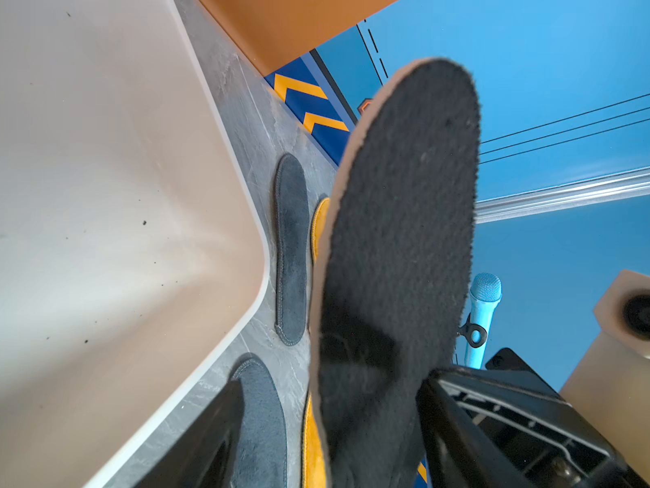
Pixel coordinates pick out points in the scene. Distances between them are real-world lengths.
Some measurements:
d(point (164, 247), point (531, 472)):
0.276 m
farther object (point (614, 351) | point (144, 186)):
point (144, 186)
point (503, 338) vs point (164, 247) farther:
point (503, 338)
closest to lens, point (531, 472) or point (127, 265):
point (531, 472)
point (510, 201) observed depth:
0.708 m
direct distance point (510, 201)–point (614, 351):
0.688 m
